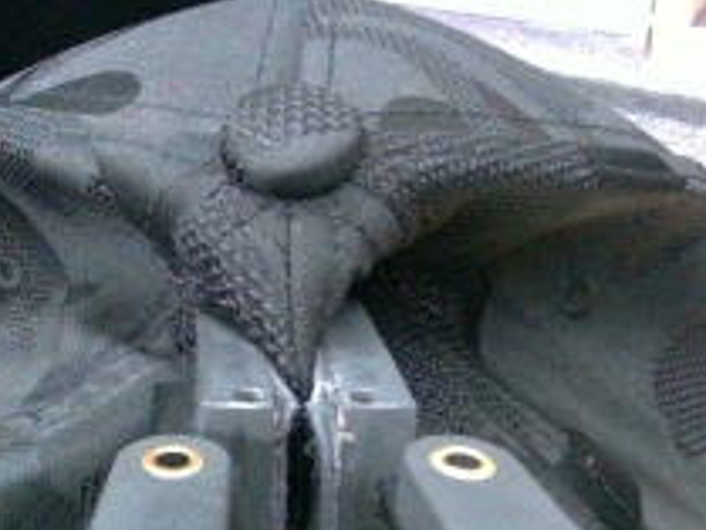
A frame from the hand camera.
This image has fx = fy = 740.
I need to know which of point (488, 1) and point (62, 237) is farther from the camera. Point (488, 1).
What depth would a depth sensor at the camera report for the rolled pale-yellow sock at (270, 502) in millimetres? I can't answer that: there isn't a rolled pale-yellow sock in the photo.
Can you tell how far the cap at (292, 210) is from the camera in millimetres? Around 100mm.
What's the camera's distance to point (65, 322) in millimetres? Around 126mm.
